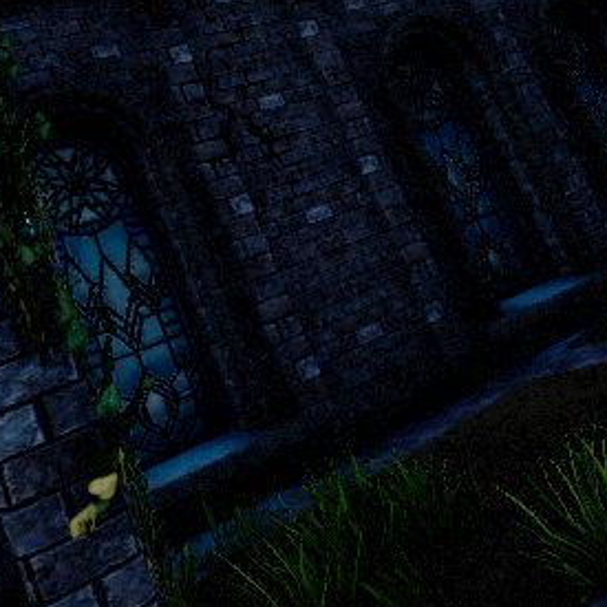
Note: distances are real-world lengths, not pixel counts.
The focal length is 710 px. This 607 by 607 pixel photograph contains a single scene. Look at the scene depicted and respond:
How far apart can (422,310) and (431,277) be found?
17.0 inches

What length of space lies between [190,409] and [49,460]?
464cm

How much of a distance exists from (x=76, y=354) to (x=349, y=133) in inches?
244

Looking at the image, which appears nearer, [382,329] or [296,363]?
[296,363]

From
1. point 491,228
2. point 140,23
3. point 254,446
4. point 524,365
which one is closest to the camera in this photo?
point 254,446

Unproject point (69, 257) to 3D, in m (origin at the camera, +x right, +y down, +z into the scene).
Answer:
(-2.53, -0.52, 7.46)

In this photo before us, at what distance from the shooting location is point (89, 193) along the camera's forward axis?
766 cm

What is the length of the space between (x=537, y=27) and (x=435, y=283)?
4.55m

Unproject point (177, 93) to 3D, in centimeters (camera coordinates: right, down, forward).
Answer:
(-146, -243, 779)

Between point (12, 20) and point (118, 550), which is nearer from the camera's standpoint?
point (118, 550)

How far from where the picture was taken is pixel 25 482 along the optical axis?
10.2ft

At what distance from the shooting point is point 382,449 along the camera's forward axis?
764 cm

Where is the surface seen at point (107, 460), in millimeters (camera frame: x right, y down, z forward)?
(-864, 662, 3166)

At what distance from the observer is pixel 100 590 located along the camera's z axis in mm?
3164

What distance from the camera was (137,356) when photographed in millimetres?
7612

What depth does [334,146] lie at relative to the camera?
8632mm

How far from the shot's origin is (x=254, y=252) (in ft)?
25.8

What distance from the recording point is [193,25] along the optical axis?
26.6 feet

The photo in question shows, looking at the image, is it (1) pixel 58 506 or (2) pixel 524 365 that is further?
(2) pixel 524 365

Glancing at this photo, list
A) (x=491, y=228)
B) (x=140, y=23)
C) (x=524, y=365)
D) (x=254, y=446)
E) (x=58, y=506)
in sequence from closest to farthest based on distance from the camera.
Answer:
1. (x=58, y=506)
2. (x=254, y=446)
3. (x=140, y=23)
4. (x=524, y=365)
5. (x=491, y=228)

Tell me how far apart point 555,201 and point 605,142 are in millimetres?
2370

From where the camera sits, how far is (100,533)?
3.20 meters

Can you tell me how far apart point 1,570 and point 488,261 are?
683 centimetres
